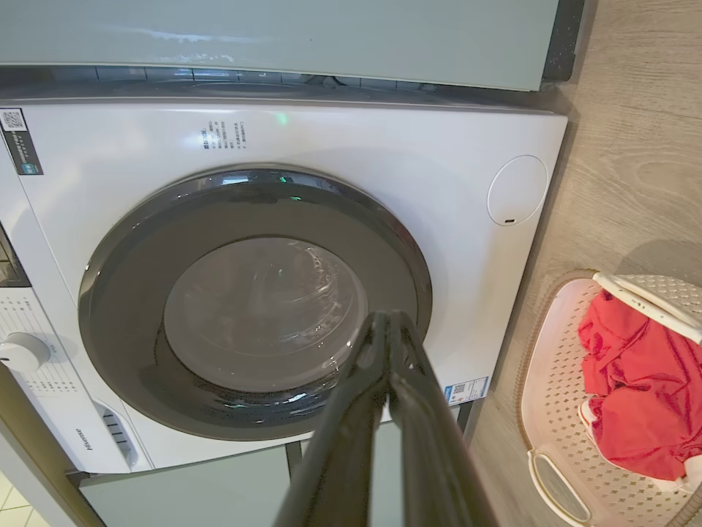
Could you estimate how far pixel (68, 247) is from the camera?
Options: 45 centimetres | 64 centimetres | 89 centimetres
45 centimetres
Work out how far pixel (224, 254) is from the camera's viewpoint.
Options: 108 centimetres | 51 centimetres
51 centimetres
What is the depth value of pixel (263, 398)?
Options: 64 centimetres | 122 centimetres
64 centimetres
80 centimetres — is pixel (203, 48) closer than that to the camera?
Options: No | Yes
Yes
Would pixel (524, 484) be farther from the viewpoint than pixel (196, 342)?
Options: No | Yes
Yes
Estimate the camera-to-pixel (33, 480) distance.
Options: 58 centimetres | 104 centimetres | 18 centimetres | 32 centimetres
58 centimetres
